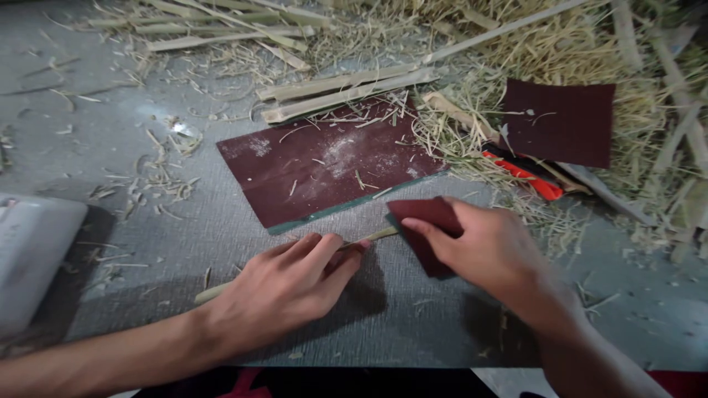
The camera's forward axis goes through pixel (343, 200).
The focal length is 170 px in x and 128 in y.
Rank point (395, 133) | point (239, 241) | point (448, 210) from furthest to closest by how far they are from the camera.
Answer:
point (395, 133), point (239, 241), point (448, 210)

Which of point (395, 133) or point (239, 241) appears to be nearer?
point (239, 241)

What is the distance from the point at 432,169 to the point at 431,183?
0.021 meters

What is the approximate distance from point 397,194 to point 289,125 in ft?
0.511

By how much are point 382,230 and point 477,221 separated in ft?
0.276

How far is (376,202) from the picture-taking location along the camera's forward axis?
192mm

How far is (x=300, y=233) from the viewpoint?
18.0 centimetres

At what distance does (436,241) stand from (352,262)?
80 mm

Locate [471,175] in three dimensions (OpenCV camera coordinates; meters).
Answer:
(0.152, -0.039, 0.208)

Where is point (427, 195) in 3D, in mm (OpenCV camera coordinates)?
(96, -5, 200)

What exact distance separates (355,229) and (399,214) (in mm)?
52

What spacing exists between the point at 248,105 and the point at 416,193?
0.740 feet

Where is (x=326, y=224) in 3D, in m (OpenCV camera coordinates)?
(-0.019, 0.035, 0.184)

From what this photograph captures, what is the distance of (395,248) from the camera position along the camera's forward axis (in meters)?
0.188

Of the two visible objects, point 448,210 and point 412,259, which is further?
point 412,259

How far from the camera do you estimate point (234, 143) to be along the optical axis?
0.594ft

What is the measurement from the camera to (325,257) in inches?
5.06

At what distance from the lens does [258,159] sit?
18.2 centimetres

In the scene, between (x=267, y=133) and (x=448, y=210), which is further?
(x=267, y=133)

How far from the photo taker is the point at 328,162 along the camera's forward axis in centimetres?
19.1

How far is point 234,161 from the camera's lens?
0.178 metres

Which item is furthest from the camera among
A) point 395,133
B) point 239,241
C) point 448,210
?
point 395,133

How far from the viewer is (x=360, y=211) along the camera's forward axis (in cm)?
19.0
